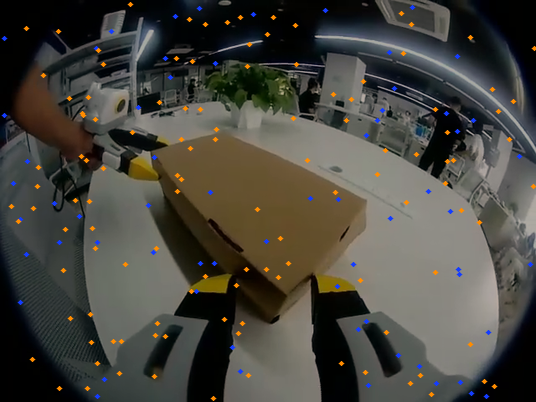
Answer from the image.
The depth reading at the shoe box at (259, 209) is 144 mm.
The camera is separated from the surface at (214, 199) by 151 mm.
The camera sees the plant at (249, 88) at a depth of 577 mm.
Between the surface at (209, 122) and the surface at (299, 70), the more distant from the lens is the surface at (299, 70).
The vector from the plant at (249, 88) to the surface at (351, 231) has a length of 638 mm.
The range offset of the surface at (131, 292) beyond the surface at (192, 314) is 80 mm.
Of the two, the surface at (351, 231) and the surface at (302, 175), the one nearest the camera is the surface at (351, 231).
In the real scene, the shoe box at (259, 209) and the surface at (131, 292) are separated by 192 mm, point to point.
